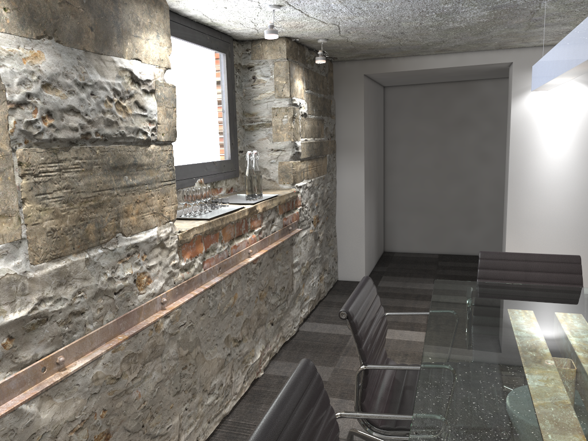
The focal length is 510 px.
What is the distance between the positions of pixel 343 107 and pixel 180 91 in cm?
228

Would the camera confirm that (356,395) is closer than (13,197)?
No

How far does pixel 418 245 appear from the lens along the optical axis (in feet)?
20.5

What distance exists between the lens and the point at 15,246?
1389mm

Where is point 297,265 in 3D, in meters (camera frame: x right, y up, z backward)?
(0.02, -0.33, -3.79)

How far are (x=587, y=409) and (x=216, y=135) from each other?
8.63 feet

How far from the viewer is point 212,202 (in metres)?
2.72

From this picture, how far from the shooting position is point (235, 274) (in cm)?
275

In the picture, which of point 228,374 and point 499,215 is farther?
point 499,215

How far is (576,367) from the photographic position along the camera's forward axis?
1.61 m

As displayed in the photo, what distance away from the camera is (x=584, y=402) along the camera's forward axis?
4.60 feet

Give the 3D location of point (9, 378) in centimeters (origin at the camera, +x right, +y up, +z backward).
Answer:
(-75, -41, -134)

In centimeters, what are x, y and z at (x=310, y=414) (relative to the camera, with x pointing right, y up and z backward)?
(4, -50, -130)

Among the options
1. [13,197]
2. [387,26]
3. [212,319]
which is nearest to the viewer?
[13,197]

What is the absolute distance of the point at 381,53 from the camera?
445 cm

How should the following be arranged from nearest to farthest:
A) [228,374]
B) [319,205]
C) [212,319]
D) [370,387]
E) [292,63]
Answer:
[370,387], [212,319], [228,374], [292,63], [319,205]

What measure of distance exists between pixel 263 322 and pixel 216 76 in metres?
1.64

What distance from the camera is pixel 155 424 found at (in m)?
2.04

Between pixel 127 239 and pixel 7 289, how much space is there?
1.76 ft

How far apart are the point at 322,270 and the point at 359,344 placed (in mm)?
2764

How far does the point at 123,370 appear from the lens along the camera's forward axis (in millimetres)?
1841

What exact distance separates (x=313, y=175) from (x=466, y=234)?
8.74 ft

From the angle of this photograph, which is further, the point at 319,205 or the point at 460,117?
the point at 460,117
